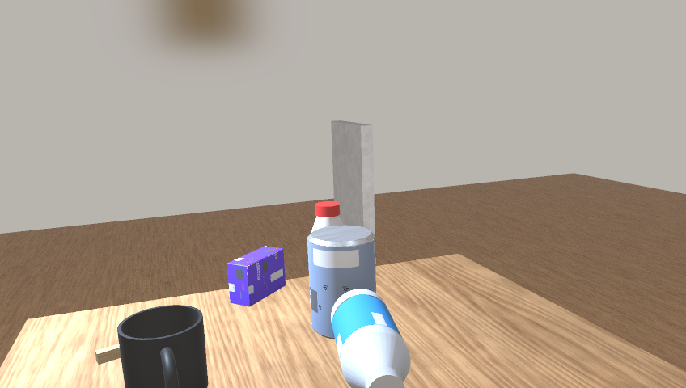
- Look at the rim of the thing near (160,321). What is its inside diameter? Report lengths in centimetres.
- roughly 6.6cm
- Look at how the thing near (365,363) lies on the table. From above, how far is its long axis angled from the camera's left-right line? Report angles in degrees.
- roughly 83°
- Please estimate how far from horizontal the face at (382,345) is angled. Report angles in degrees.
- roughly 32°
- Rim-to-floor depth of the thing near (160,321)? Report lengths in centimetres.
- roughly 6.5cm
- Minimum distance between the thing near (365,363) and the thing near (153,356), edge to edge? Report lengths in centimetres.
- roughly 12.0cm
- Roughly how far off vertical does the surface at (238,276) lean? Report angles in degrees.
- roughly 0°
